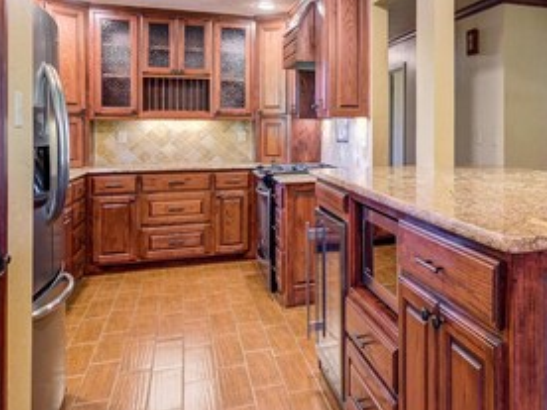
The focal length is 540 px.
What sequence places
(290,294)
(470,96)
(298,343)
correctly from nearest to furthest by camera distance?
(298,343) → (290,294) → (470,96)

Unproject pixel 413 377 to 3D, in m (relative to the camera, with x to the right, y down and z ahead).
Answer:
(0.41, 0.49, 1.58)

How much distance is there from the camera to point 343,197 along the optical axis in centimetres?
221

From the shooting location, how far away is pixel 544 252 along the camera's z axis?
3.53ft

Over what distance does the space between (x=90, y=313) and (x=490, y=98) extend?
3.48m

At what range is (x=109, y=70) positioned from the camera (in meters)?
5.27

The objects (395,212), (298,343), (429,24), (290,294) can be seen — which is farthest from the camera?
(290,294)

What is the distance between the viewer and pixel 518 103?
4.22 m

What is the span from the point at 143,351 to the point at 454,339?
94.8 inches

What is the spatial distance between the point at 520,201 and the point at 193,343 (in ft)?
7.82

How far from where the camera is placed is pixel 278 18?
17.5 feet

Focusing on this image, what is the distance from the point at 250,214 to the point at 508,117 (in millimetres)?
2515

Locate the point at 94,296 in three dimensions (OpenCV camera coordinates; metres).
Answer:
(-1.25, 0.63, 4.51)

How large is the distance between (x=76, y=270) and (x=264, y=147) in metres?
1.96

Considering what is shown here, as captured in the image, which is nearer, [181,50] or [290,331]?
[290,331]

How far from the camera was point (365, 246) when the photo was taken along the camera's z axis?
2.18 meters

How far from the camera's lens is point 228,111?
5.47m

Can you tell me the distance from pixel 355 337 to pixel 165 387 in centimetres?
117

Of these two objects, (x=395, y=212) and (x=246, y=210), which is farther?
(x=246, y=210)

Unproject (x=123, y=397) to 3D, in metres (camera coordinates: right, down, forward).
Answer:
(-0.64, 0.87, 2.87)

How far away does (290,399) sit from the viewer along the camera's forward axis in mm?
2706

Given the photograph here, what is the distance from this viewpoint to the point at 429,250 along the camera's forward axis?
143 cm

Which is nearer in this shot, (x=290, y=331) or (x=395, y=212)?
(x=395, y=212)
